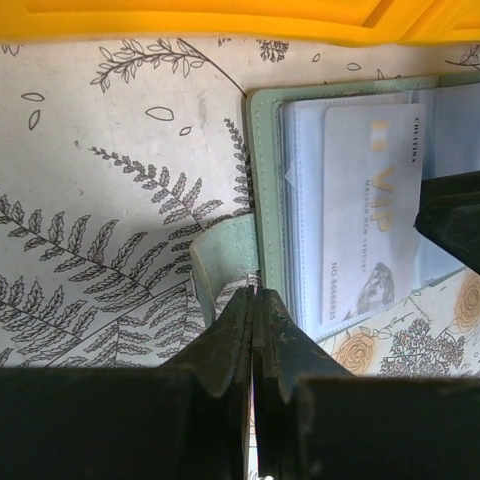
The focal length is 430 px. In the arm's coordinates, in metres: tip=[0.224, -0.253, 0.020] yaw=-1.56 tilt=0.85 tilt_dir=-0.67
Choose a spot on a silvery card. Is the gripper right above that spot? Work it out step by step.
Silvery card: pixel (374, 140)
Where the gripper would land: (238, 289)
Error right in the picture ≈ 0.057 m
Error up in the picture ≈ 0.053 m
Picture right, in the arm's axes = (cos(yaw), sin(yaw)) = (cos(-1.56), sin(-1.56)) = (0.011, -1.000)
Picture up, in the arm's axes = (-sin(yaw), cos(yaw)) = (1.000, 0.011)
Move = error right × picture right + error up × picture up = 0.057 × (0.011, -1.000) + 0.053 × (1.000, 0.011) = (0.054, -0.056) m
Goal = tip + move = (0.224, -0.253) + (0.054, -0.056) = (0.278, -0.309) m
Distance to move = √(0.054² + (-0.056)²) = 0.078 m
Lined up (within 0.02 m)? 0.078 ≥ 0.02, so no
